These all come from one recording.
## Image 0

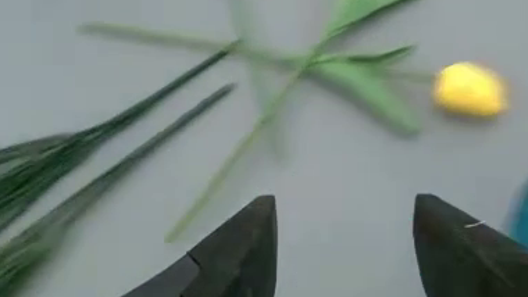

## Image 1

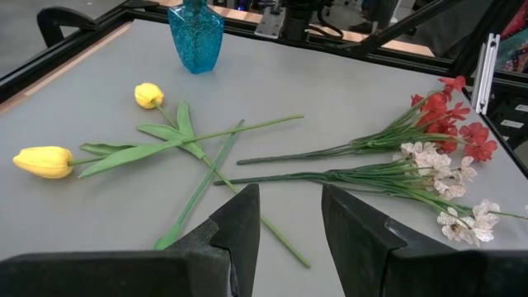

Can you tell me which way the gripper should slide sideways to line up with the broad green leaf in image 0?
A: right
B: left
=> A
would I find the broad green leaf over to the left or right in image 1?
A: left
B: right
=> A
